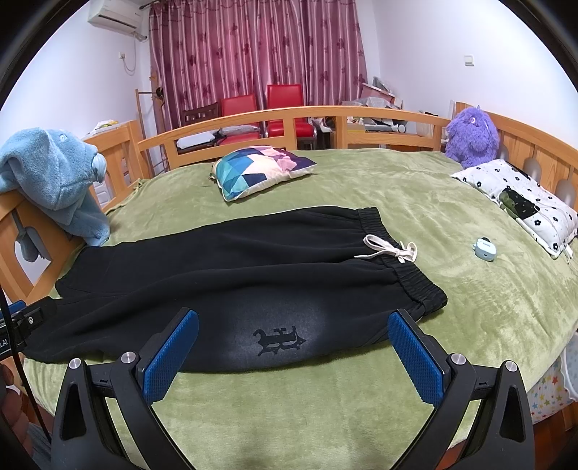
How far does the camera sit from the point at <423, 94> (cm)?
131.7 centimetres
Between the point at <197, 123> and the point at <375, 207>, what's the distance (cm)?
96.8 centimetres
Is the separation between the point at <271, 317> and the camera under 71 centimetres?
yes
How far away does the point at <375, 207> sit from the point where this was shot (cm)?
50.2 centimetres
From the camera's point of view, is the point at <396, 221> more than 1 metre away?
no
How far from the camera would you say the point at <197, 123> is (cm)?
93.3 centimetres
